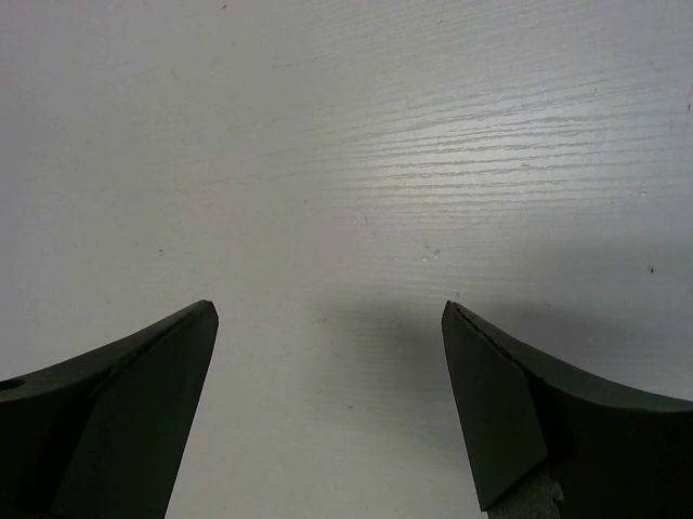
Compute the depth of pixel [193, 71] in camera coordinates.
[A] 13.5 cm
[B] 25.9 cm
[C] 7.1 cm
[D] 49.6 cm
[B]
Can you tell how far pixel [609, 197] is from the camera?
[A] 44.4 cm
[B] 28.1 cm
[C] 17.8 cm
[C]
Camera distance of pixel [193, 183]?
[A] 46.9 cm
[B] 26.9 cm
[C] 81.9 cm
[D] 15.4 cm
[B]
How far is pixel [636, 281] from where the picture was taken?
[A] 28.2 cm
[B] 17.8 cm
[B]
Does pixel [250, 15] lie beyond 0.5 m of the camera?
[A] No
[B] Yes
[A]
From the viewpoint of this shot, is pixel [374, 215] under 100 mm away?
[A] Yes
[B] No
[B]
